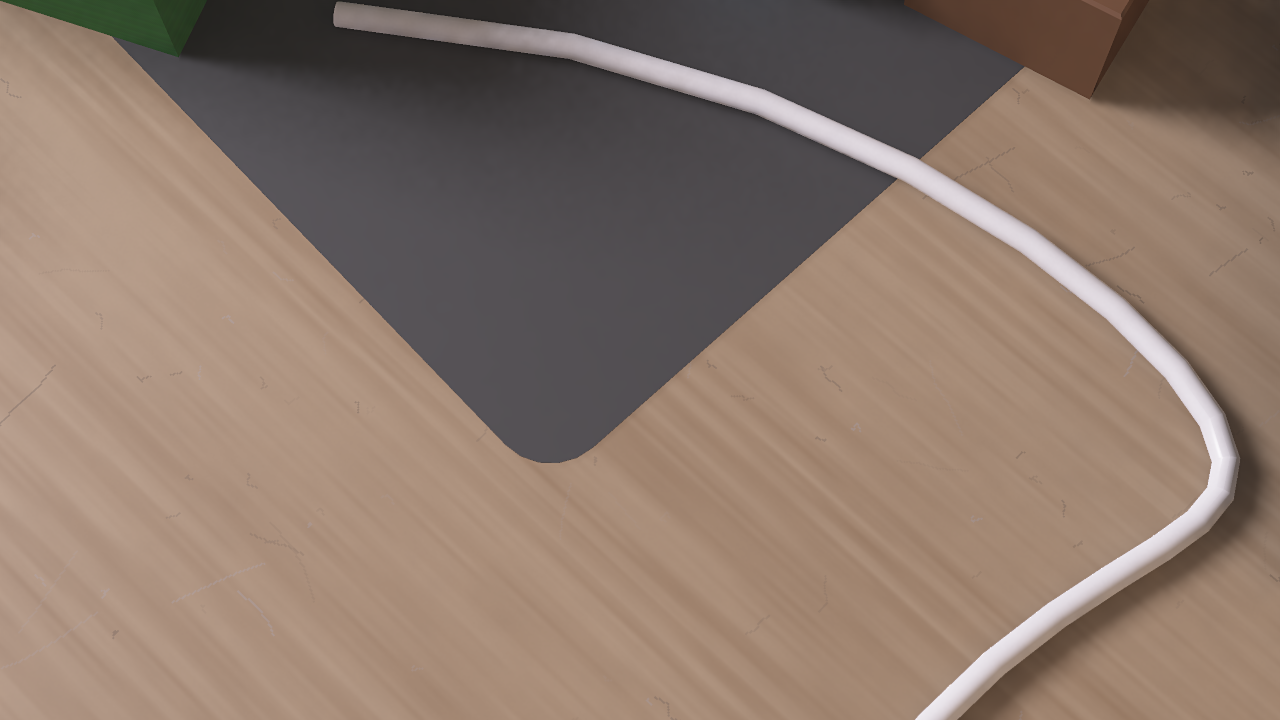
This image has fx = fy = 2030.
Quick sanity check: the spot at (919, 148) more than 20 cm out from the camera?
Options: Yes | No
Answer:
Yes
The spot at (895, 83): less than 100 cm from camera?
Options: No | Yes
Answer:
Yes
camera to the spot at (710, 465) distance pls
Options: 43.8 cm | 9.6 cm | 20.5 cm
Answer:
43.8 cm
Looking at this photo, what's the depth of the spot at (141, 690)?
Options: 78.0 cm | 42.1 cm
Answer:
42.1 cm
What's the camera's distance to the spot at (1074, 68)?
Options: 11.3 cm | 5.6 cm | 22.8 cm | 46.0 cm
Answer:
46.0 cm
